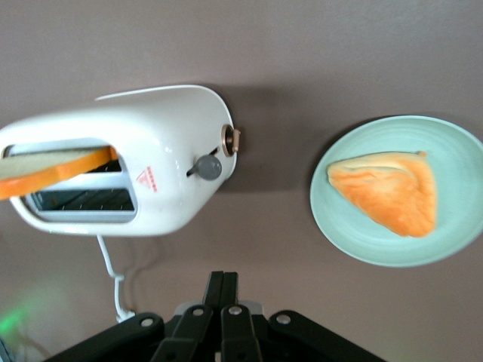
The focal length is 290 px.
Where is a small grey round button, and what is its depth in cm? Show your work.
Pixel: (208, 167)
Edge pixels: (198, 159), (219, 174)
Size in the image = sqrt((219 - 198)^2 + (174 - 159)^2) = 26 px
True size ≈ 2.3 cm
Distance from the camera = focal length * true size / size in the image = 290 * 2.3 / 26 = 25.7 cm
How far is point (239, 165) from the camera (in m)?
0.407
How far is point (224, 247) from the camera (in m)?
0.474
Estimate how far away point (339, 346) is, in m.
0.087
